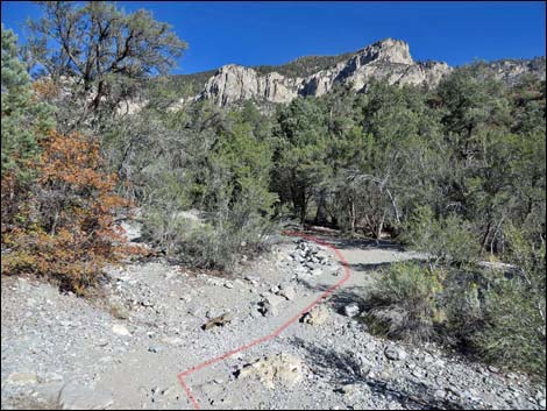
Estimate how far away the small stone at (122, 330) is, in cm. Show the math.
Edge pixels: (111, 329), (130, 332)
Physical span: about 37.1 cm
Span in pixels = sqrt((130 - 111)^2 + (332 - 329)^2) = 19 px
Focal length: about 360 px
Depth = focal length * physical span / span in pixels = 360 * 37.1 / 19 = 702.9 cm
